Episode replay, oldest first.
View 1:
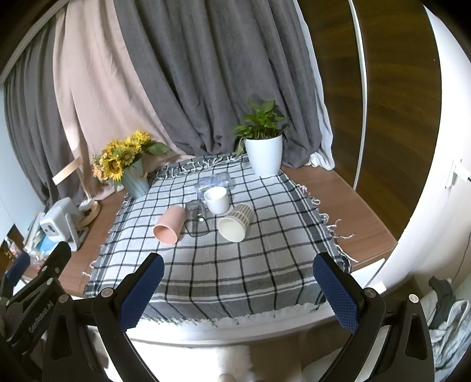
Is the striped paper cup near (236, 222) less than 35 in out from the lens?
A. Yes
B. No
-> A.
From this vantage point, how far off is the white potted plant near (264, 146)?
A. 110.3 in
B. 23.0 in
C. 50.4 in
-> B.
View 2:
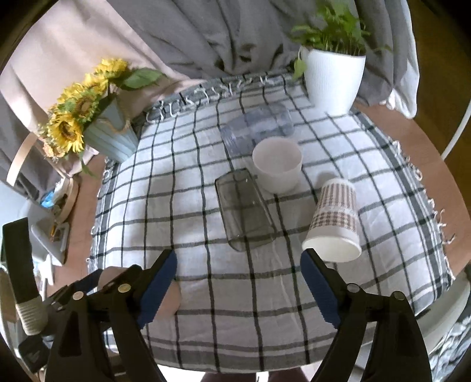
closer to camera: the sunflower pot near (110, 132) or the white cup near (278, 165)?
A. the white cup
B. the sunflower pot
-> A.
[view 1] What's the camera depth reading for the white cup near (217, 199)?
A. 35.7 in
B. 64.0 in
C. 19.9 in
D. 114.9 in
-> C.
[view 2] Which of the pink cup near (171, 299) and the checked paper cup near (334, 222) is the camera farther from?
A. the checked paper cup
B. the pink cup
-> B.
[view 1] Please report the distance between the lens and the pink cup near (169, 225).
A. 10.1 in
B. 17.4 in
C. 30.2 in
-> B.
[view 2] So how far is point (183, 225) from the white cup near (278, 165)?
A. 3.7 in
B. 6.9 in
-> B.
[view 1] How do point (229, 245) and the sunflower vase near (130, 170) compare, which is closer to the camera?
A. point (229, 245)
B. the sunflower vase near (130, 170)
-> A.
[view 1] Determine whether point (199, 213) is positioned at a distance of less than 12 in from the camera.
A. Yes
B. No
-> B.
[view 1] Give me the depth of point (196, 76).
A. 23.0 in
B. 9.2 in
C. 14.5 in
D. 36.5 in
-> A.
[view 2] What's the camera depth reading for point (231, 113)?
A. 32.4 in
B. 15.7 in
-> B.
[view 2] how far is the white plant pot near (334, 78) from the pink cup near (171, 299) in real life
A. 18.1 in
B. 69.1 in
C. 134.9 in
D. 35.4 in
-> A.
